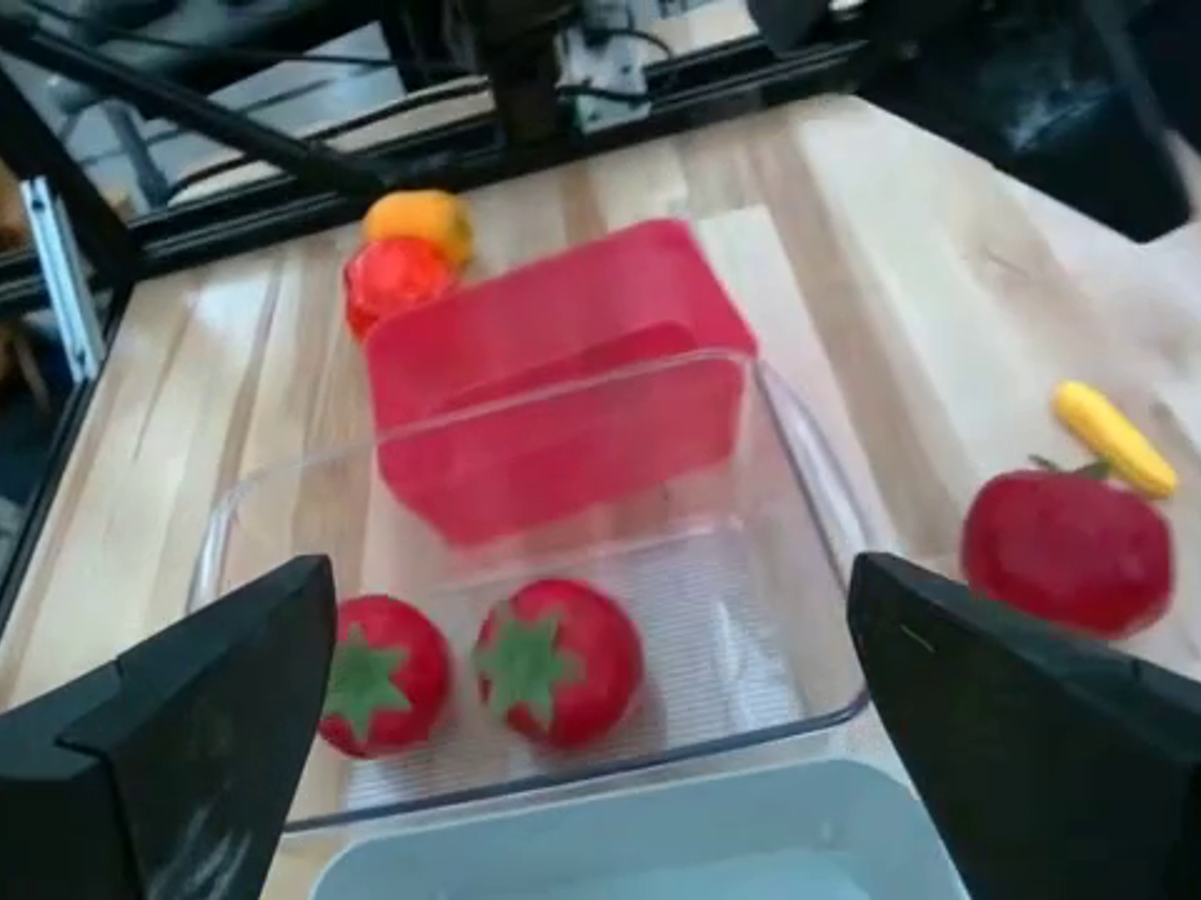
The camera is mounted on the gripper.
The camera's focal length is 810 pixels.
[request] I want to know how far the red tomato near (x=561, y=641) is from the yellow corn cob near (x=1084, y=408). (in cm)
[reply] Straight line: 26.5 centimetres.
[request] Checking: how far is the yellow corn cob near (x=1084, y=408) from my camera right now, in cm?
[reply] I'd estimate 36.3 centimetres.
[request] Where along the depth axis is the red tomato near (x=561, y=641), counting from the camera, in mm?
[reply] Looks like 297 millimetres.
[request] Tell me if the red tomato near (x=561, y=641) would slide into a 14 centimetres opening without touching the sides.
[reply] Yes
